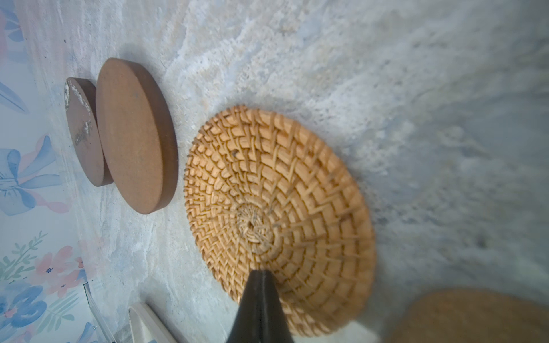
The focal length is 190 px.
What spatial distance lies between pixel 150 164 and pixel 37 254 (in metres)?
0.630

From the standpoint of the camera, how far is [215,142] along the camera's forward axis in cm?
9.4

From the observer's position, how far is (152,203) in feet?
0.463

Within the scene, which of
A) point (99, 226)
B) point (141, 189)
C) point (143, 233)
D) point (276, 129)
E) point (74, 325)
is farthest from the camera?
point (74, 325)

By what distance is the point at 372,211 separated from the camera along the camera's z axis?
66mm

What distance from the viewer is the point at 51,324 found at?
0.544m

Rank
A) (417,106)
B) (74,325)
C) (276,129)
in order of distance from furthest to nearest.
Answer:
(74,325), (276,129), (417,106)

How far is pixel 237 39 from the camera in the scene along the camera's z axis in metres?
0.083

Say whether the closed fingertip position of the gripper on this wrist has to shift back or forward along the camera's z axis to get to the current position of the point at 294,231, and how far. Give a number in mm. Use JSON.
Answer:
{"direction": "back", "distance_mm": 18}

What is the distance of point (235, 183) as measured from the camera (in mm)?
92

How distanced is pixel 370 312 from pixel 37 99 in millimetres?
660

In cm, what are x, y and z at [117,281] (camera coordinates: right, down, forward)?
(-23.5, 17.0, 31.8)

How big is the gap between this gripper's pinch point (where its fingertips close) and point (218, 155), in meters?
0.061

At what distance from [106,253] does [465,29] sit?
1.417ft

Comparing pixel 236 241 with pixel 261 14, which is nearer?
pixel 261 14

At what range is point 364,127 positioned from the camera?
0.204ft

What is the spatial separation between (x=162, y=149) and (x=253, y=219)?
0.240 ft

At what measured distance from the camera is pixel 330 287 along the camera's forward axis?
2.87 inches

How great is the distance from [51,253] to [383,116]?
76.4cm

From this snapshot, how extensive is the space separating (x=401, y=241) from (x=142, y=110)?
145 mm

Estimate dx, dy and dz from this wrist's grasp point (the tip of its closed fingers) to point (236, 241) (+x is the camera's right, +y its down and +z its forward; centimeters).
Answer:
(-1.1, -1.6, 0.6)

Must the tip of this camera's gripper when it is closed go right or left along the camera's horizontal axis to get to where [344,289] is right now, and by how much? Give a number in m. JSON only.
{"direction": "right", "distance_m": 0.033}

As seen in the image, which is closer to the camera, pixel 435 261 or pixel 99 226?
pixel 435 261

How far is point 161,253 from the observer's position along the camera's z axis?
18.0 cm

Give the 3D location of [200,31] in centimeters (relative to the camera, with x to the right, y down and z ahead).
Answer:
(-2.9, -6.5, 9.4)

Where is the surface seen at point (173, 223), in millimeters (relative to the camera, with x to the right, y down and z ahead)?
(-68, 38, 153)

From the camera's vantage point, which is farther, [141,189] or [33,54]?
[33,54]
